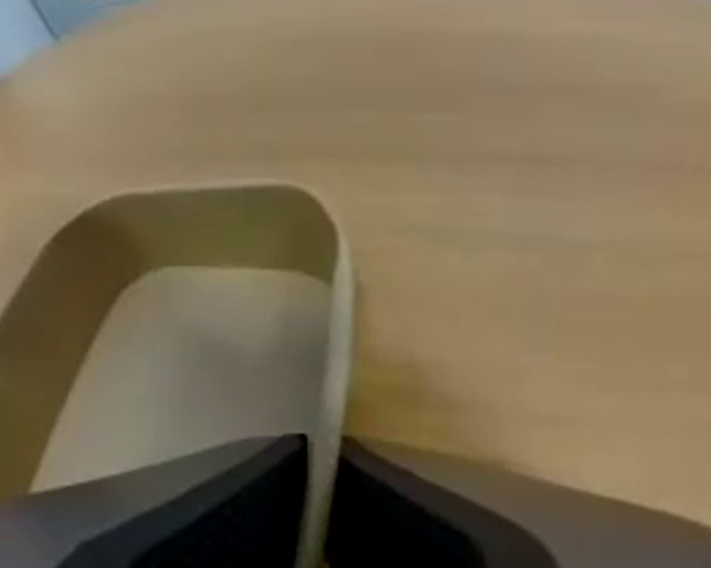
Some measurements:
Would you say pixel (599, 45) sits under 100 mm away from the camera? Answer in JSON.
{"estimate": false}
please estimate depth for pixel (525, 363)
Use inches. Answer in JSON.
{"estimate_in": 5.1}
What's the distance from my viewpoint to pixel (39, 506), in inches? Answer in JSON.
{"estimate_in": 2.6}
